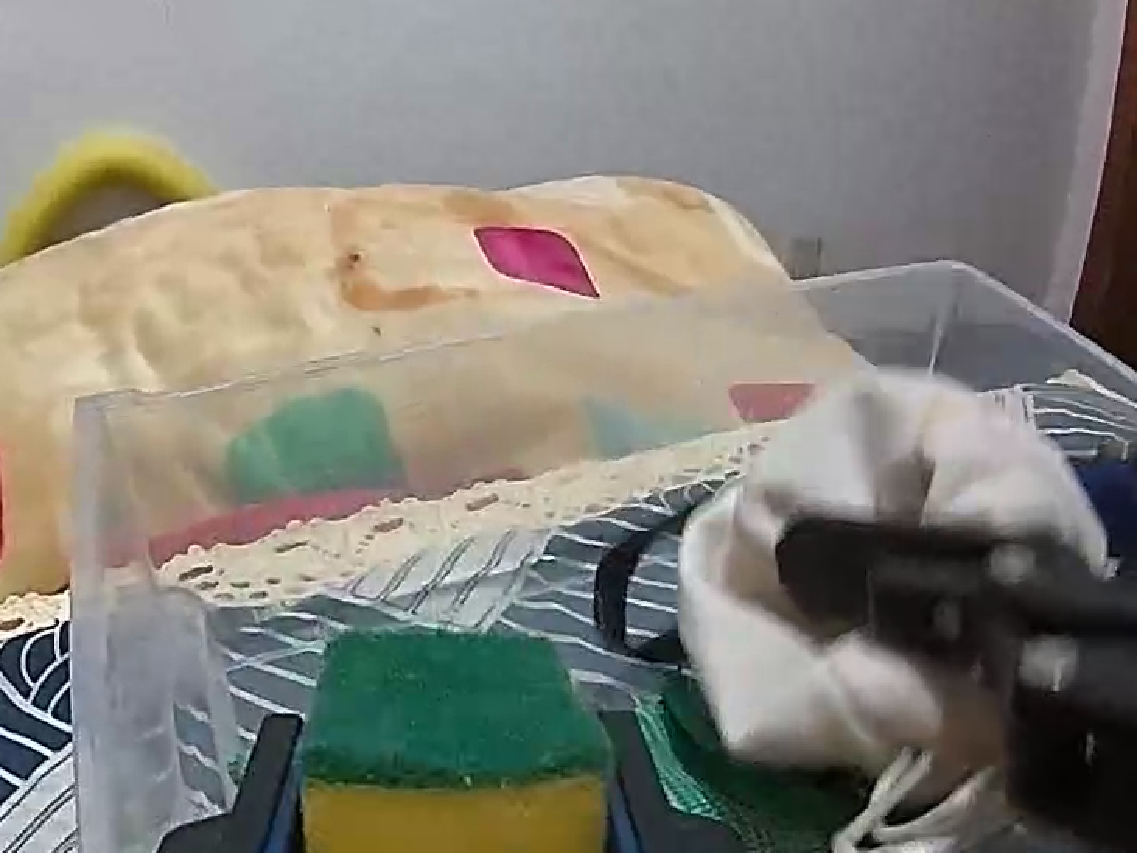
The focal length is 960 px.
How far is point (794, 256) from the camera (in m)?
1.825
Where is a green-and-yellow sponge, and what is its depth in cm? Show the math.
Location: (458, 763)
Endpoints: (304, 812), (605, 812)
Apparent size = 605 - 304 = 301 px
True size ≈ 3.1 cm
Depth = focal length · true size / apparent size = 960 · 3.1 / 301 = 9.9 cm
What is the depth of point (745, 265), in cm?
78.8
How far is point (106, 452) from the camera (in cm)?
19.5
